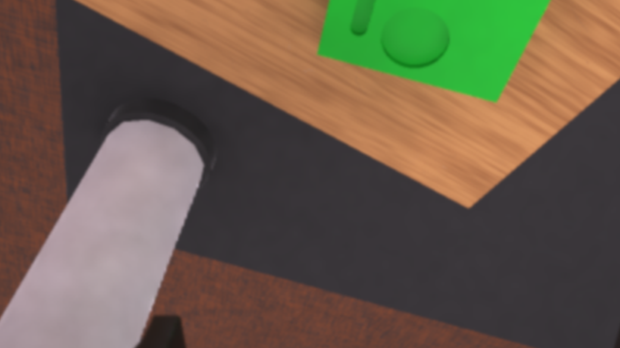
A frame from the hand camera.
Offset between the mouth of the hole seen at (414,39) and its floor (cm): 0.4
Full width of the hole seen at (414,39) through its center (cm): 4.1
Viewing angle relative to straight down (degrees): 44
